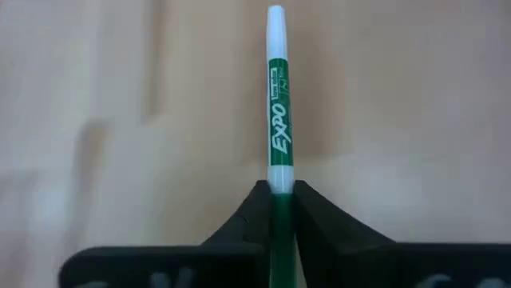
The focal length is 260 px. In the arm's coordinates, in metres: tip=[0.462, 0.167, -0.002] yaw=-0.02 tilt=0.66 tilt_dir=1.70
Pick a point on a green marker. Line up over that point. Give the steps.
Green marker: at (281, 170)
Spot straight below the gripper: (281, 190)
Gap right in the picture ≈ 0.000 m
Gap up in the picture ≈ 0.005 m
Picture right, in the arm's axes = (cos(yaw), sin(yaw)) = (cos(-0.02), sin(-0.02)) = (1.000, -0.020)
Picture up, in the arm's axes = (-sin(yaw), cos(yaw)) = (0.020, 1.000)
Move = gap right × picture right + gap up × picture up = 0.000 × (1.000, -0.020) + 0.005 × (0.020, 1.000) = (0.000, 0.005) m
Target = tip + move = (0.462, 0.167) + (0.000, 0.005) = (0.462, 0.172) m
Distance to move = √(0.000² + 0.005²) = 0.005 m
Lined up before the move (within 0.02 m)? 0.005 < 0.02, so yes
